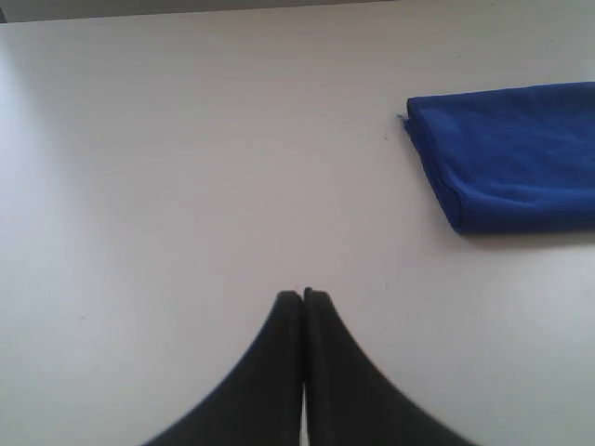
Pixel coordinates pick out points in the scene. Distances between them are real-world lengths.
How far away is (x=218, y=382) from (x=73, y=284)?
111 mm

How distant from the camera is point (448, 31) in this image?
0.56 metres

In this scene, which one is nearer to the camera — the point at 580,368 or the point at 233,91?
the point at 580,368

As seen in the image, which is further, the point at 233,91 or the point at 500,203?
the point at 233,91

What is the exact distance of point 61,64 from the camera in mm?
509

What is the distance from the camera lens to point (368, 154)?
375 millimetres

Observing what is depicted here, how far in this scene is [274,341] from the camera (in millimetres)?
89

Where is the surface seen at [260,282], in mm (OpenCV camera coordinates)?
(-21, 49, 275)

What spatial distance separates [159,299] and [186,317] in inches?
0.84

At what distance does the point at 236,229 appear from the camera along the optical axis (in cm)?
31.0

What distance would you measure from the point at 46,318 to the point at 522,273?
0.912 feet

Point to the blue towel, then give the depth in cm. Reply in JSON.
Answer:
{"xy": [510, 152], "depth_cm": 33.4}

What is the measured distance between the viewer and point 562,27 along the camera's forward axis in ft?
1.84

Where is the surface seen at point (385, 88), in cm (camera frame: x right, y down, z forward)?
(9.0, -11.4, 45.9)

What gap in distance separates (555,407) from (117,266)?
0.25 meters

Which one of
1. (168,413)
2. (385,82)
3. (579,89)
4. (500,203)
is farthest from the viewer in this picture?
(385,82)

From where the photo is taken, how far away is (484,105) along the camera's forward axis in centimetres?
37.5

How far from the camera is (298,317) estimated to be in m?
0.10
